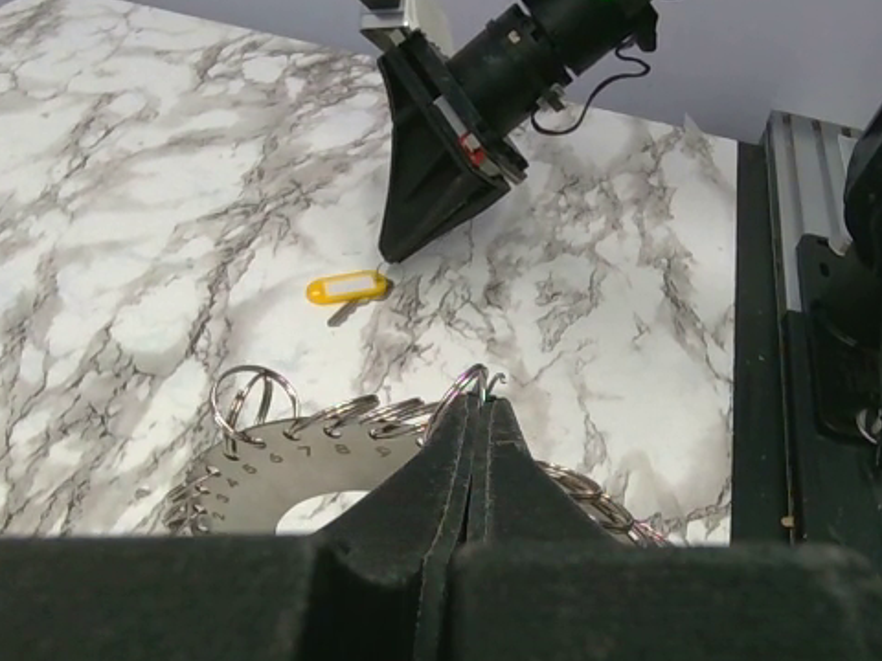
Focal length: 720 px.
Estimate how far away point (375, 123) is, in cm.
60.4
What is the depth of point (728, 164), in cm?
63.2
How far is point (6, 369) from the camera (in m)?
0.371
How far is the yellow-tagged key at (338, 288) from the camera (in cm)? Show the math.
Actual size ≈ 4.9 cm
Edge pixels: (307, 293), (387, 282)
Apparent size = sqrt((387 - 307)^2 + (293 - 282)^2) = 81 px
Depth = focal length * actual size / apparent size = 720 * 4.9 / 81 = 43.6 cm
